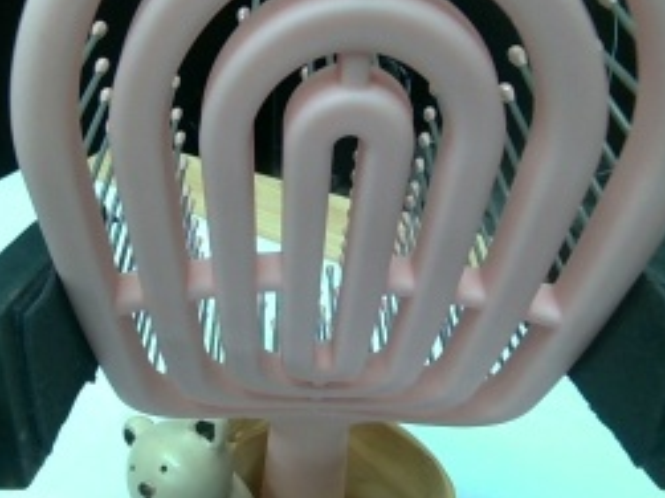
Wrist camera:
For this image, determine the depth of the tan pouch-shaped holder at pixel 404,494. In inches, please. 6.9 in.
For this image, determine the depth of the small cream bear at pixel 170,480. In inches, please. 5.2 in.
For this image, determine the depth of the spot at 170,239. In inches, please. 2.9 in.
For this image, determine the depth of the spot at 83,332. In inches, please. 3.3 in.
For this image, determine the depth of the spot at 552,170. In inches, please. 2.7 in.
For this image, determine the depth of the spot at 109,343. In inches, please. 3.3 in.
